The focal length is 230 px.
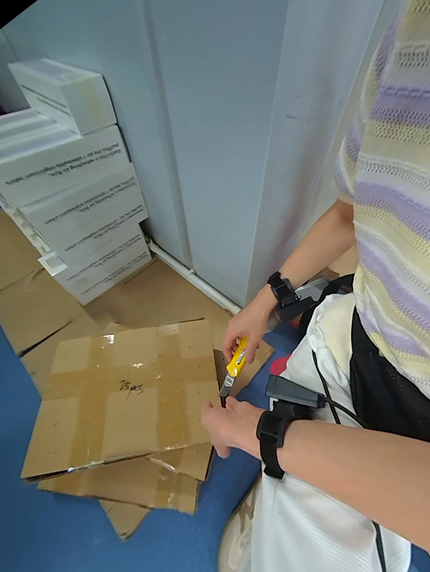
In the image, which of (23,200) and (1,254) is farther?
(1,254)

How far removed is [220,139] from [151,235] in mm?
472

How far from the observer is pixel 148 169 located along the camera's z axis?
0.789 metres

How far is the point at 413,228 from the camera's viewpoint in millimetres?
167

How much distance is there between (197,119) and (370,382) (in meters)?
0.648

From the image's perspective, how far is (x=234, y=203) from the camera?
2.563 feet

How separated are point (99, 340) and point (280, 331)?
52.9cm

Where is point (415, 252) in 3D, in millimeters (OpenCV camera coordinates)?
(150, -25, 167)

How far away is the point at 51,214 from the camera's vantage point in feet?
1.986

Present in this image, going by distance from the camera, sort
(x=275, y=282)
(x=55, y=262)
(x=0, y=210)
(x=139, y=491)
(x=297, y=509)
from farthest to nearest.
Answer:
(x=0, y=210)
(x=55, y=262)
(x=139, y=491)
(x=275, y=282)
(x=297, y=509)

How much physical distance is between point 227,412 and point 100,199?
681mm

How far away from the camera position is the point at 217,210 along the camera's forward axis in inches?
30.27

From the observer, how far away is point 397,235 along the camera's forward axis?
0.180 metres

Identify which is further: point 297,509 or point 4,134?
point 4,134

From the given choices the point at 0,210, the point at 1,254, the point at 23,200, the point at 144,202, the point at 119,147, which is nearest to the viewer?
the point at 23,200

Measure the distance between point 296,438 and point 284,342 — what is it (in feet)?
1.658

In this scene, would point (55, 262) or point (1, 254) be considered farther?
point (1, 254)

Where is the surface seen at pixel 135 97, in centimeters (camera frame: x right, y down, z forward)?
(-21.5, -51.2, 61.4)

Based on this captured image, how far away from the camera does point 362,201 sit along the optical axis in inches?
7.75

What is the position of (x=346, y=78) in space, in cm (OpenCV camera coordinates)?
(17.1, -27.1, 28.9)

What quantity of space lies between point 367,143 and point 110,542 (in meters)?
0.818

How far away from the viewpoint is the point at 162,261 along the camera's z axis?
3.256ft

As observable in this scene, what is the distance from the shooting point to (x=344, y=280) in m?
0.396
